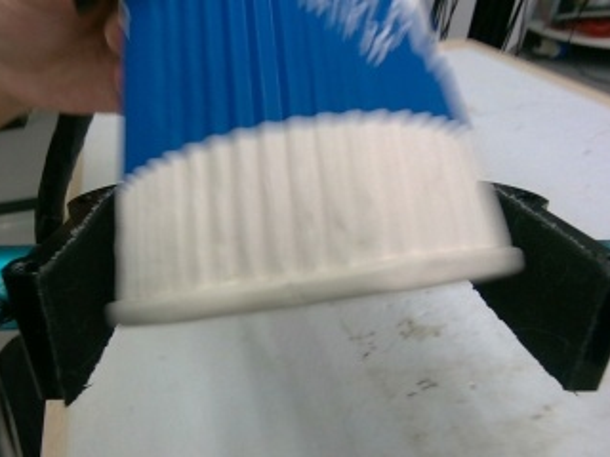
### Along the viewing direction, how far away is the point at column 296, row 393 in centimeters?
19.4

### How do the point at column 243, row 347 and the point at column 82, row 301 compare, which is closer to the camera?
point at column 82, row 301

### Which of these two is further from the camera: the point at column 439, row 414, the point at column 580, row 349?
point at column 439, row 414

